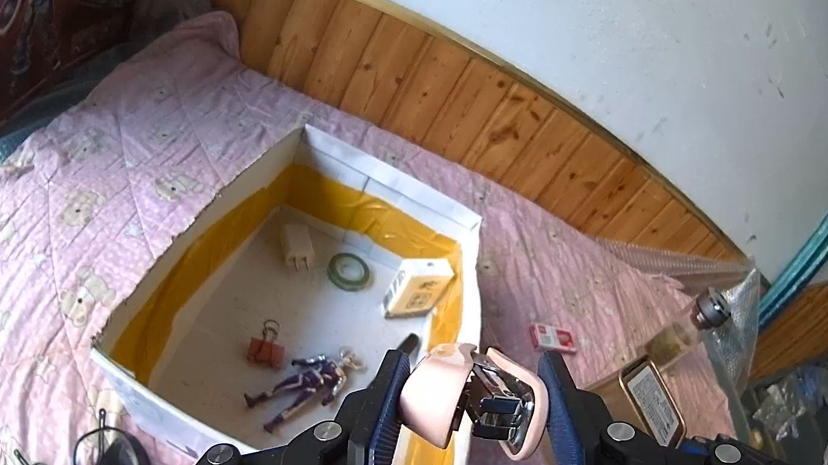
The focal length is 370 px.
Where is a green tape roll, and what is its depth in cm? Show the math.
Location: (350, 271)
Edges: (328, 263), (370, 280)
Apparent span = sqrt((370 - 328)^2 + (280 - 263)^2) = 45 px
Physical span: about 5.1 cm
Depth = focal length * physical span / apparent span = 370 * 5.1 / 45 = 41.9 cm
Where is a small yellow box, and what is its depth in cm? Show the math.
Location: (419, 289)
Edges: (388, 289), (448, 287)
Apparent span = sqrt((448 - 388)^2 + (289 - 287)^2) = 60 px
Physical span: about 6.2 cm
Depth = focal length * physical span / apparent span = 370 * 6.2 / 60 = 38.2 cm
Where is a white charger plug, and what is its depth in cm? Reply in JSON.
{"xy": [298, 244], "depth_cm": 36.7}
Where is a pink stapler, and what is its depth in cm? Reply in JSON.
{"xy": [476, 398], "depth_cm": 10.7}
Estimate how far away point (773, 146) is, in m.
0.67
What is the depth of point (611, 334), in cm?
62.2
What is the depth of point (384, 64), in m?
0.61
